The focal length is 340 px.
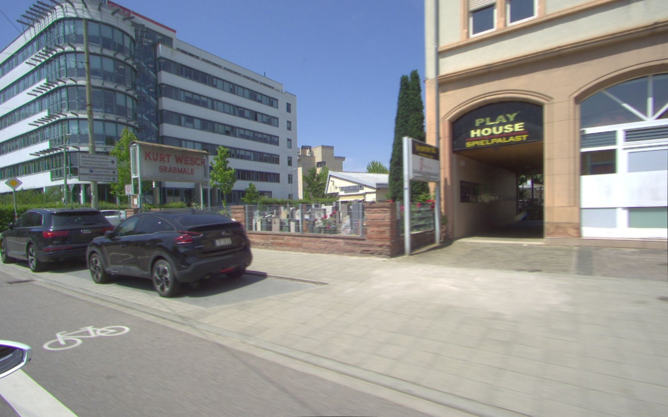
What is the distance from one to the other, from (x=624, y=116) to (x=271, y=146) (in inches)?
2099

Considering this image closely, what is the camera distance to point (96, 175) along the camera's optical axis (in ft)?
64.6

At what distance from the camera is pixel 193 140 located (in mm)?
45310

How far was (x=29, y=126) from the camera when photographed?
39094mm

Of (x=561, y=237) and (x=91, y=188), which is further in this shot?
(x=91, y=188)

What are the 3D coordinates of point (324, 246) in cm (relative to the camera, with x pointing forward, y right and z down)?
(961, -28, 84)

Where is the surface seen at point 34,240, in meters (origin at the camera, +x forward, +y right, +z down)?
(9.22, -8.09, 0.67)

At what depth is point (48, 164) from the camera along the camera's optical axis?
36343mm

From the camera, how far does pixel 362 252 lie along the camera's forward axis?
29.0ft

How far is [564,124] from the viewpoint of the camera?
28.7 ft

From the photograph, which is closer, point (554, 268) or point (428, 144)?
point (554, 268)

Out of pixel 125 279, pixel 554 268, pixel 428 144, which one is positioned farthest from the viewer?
pixel 428 144

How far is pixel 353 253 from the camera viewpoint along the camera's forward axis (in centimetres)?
906

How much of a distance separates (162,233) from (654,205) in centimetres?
1084

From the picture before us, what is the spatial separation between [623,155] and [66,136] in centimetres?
4236

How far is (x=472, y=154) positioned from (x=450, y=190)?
5.03ft

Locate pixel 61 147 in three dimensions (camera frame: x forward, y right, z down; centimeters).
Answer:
(3420, -2735, -645)

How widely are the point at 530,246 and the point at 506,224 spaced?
839cm

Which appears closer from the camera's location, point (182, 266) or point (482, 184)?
point (182, 266)

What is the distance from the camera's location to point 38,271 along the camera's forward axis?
9.78 m

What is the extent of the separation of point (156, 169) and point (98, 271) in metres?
11.4

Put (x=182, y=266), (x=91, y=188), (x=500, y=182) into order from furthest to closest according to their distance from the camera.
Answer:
(x=91, y=188) → (x=500, y=182) → (x=182, y=266)

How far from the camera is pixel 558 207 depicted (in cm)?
890
